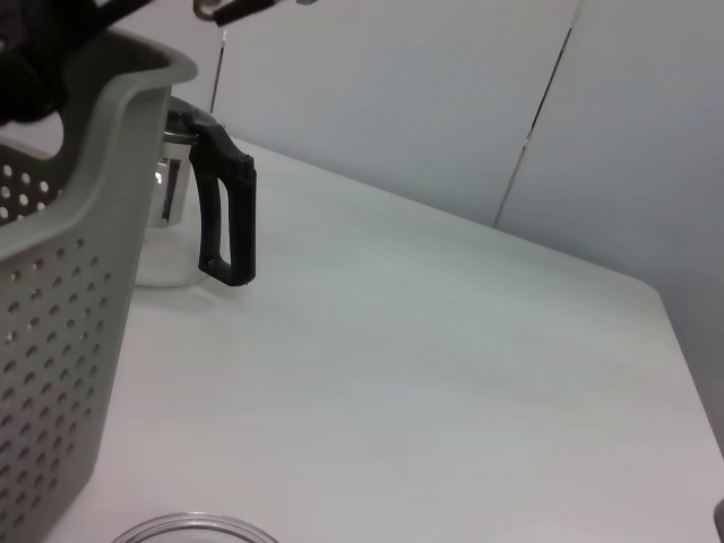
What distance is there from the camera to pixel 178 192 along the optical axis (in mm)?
492

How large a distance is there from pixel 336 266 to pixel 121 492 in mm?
325

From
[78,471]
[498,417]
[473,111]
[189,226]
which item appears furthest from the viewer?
[473,111]

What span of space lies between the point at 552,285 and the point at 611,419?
9.15 inches

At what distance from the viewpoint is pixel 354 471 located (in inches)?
14.77

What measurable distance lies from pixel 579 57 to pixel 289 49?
0.336 m

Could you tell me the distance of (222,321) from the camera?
476 millimetres

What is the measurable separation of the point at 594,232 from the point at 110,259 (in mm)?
702

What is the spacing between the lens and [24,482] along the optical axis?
0.780 feet

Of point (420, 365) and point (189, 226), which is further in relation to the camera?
point (189, 226)

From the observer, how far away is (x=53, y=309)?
0.220m

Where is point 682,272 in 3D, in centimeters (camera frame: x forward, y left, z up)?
(82.5, -38.9, 0.5)

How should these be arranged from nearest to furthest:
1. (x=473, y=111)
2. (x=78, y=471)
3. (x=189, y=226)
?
1. (x=78, y=471)
2. (x=189, y=226)
3. (x=473, y=111)

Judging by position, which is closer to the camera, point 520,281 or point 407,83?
point 520,281

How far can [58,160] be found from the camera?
0.297 m

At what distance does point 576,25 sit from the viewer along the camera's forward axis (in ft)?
2.500

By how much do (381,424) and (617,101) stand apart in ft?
1.763

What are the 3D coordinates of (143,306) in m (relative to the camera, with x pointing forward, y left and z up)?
(0.468, 0.143, -0.020)

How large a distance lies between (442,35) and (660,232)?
0.342 meters

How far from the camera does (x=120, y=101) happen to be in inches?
7.83

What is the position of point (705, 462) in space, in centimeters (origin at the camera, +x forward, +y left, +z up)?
(48.2, -24.3, -12.9)

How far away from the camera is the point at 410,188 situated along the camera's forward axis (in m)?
0.869

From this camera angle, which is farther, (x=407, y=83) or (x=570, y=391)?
(x=407, y=83)
